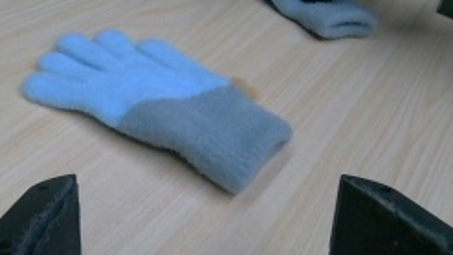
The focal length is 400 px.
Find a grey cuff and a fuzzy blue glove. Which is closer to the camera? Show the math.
Grey cuff: at (222, 133), depth ≈ 18.3 cm
Fuzzy blue glove: at (114, 79), depth ≈ 20.6 cm
Depths: 18.3 < 20.6
Answer: grey cuff
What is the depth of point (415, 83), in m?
0.277
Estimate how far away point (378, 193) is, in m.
0.086
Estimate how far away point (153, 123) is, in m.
0.181
